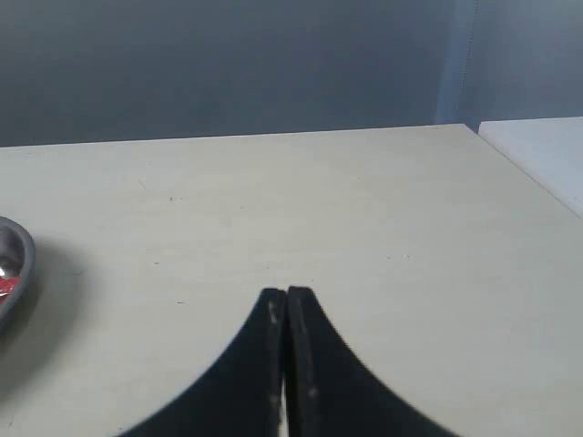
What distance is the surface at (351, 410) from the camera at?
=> 6.6 centimeters
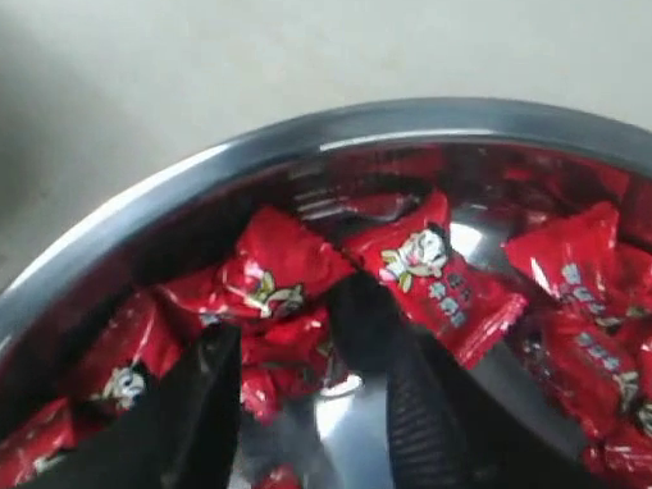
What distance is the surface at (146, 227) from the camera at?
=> 11.4 centimeters
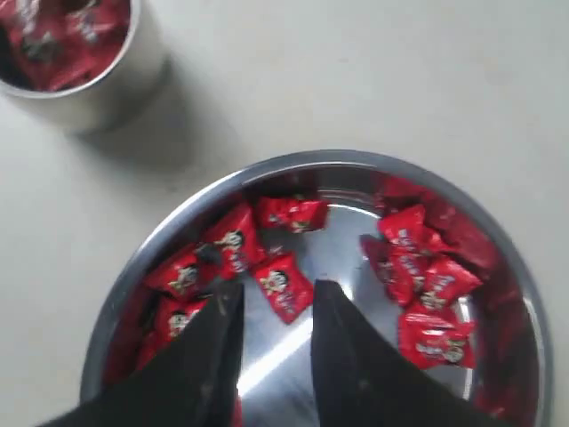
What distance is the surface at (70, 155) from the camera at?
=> 23.4 centimeters
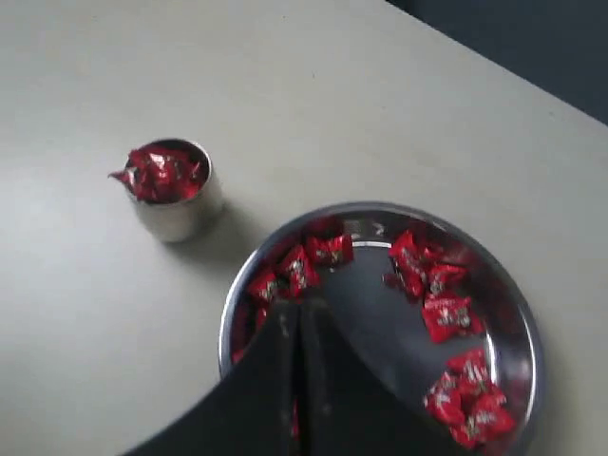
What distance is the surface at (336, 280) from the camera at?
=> 39.6 centimeters
